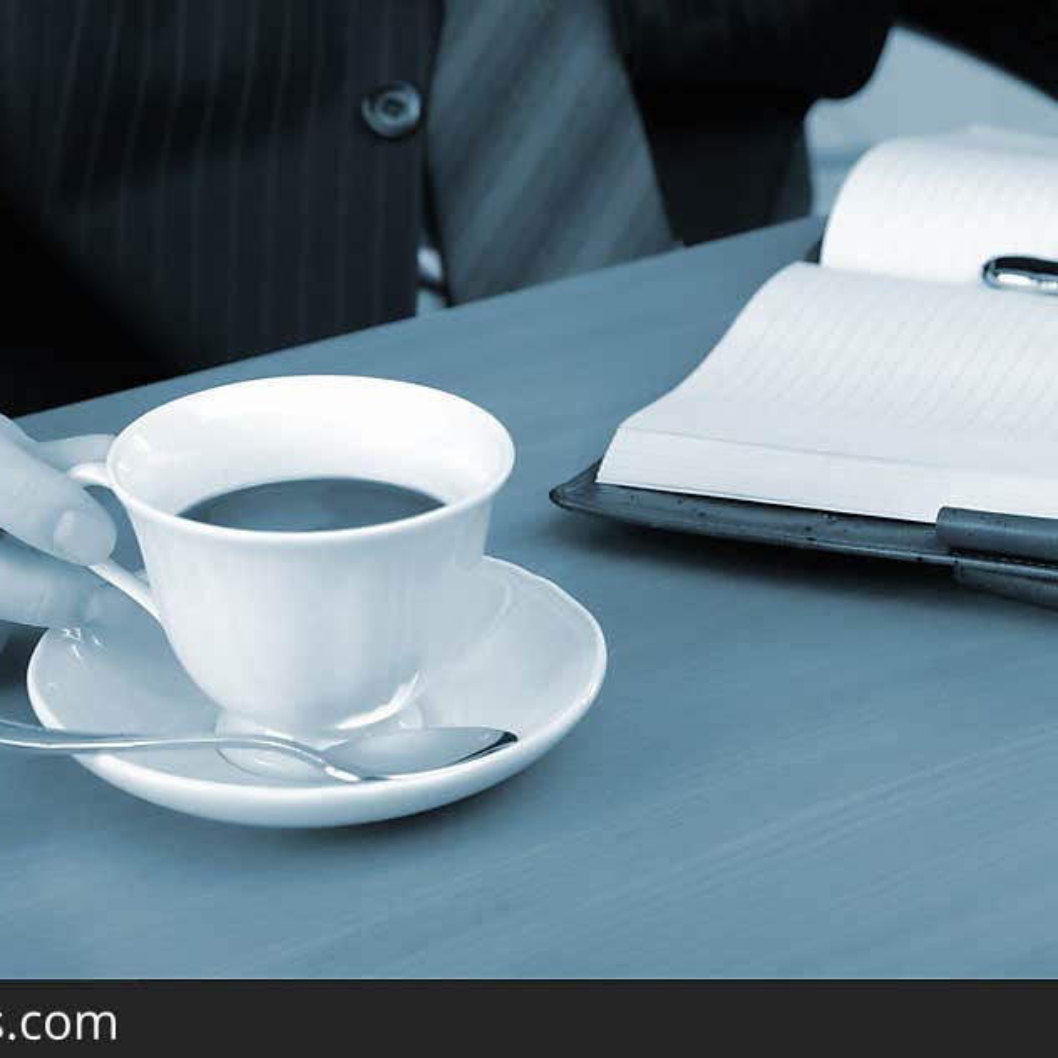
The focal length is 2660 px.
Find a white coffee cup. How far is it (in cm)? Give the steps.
Position in the image: (307, 585)
Endpoints: (92, 568), (484, 538)
Span in the image = √((484 − 92)² + (568 − 538)²) = 393 px
Real span ≈ 10.1 cm
Depth = focal length × real span / span in the image = 2660 × 10.1 / 393 = 68.4 cm
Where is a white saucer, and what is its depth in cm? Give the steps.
Position in the image: (479, 688)
Endpoints: (47, 724), (600, 683)
Span in the image = √((600 − 47)² + (724 − 683)²) = 555 px
Real span ≈ 14.8 cm
Depth = focal length × real span / span in the image = 2660 × 14.8 / 555 = 70.9 cm
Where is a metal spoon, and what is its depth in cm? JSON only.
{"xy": [333, 762], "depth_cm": 66.6}
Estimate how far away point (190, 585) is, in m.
0.666
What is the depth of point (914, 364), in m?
0.863
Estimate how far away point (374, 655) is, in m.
0.673
